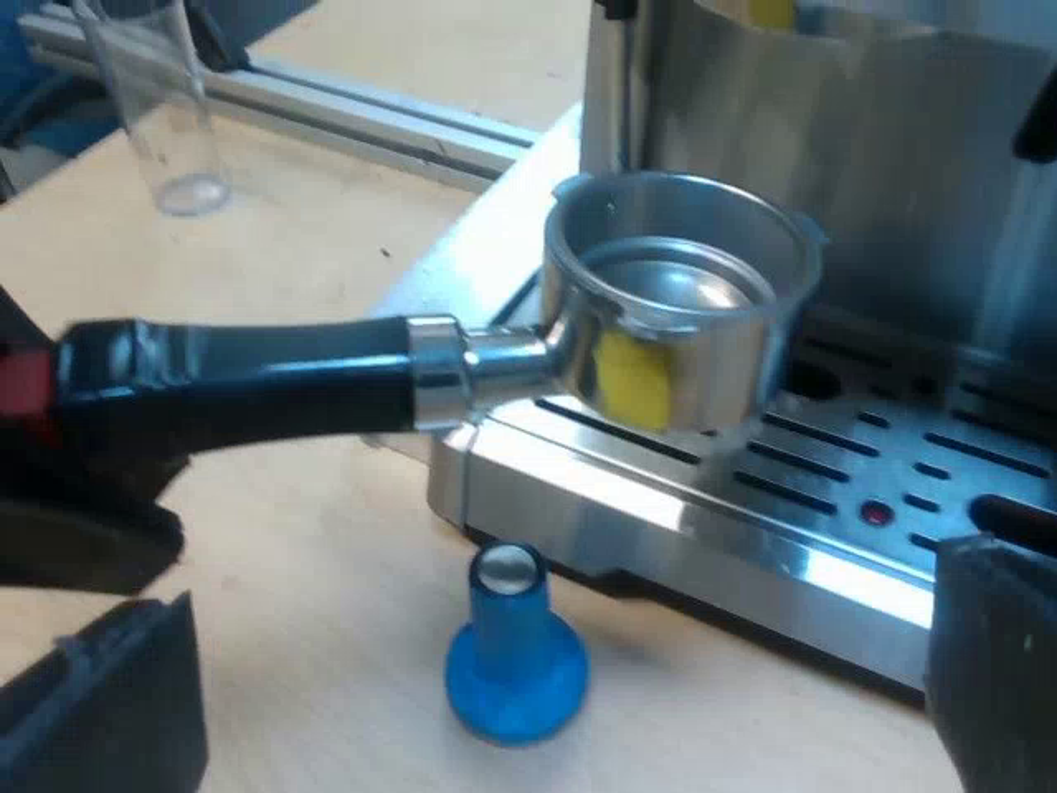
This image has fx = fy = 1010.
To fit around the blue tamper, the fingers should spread 2 inches.
